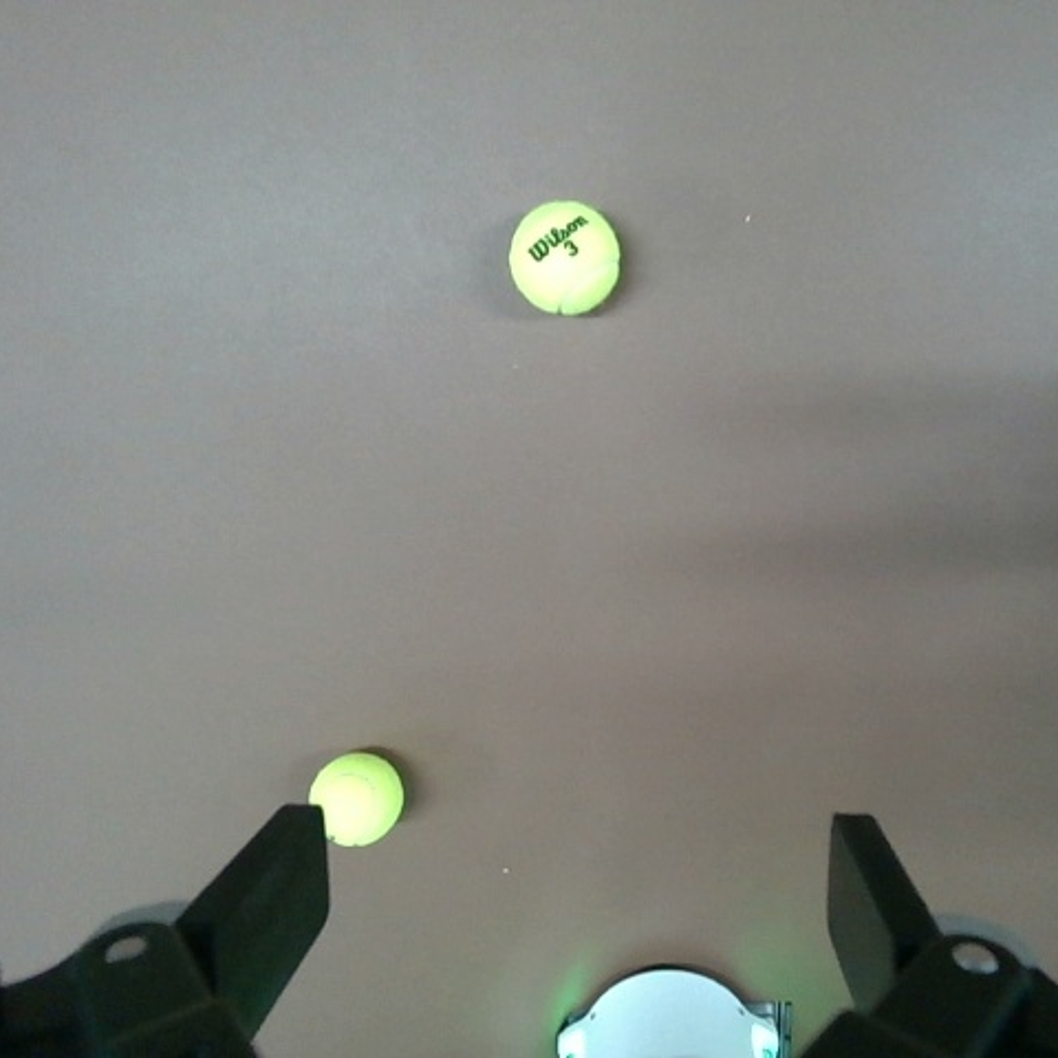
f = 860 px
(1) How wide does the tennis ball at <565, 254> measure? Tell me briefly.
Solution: 6.6 centimeters
